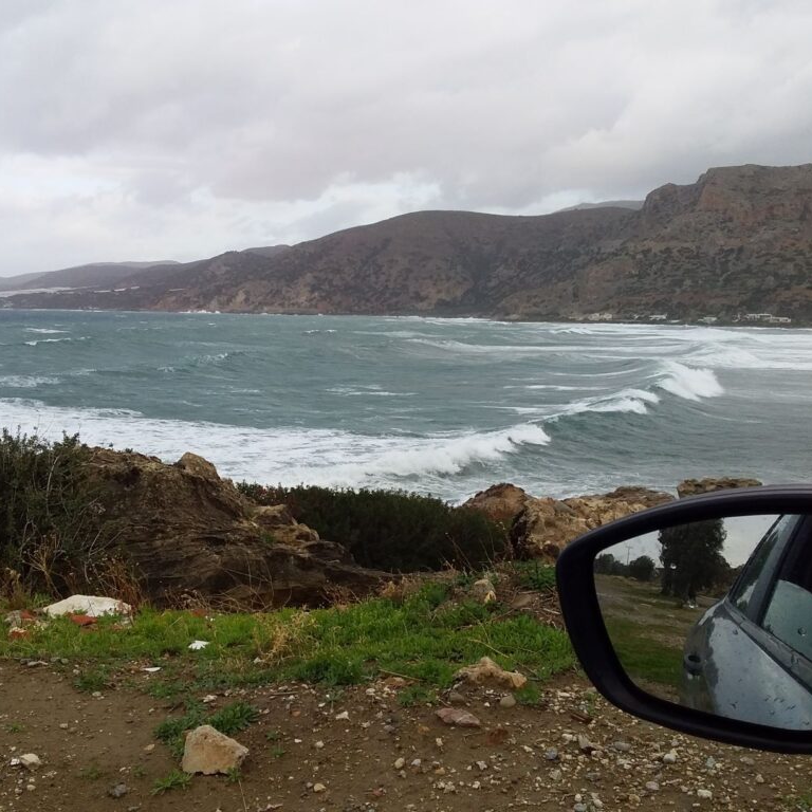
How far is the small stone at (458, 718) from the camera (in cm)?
395.5
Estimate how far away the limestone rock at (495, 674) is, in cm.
435.2
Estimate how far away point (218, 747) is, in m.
3.689
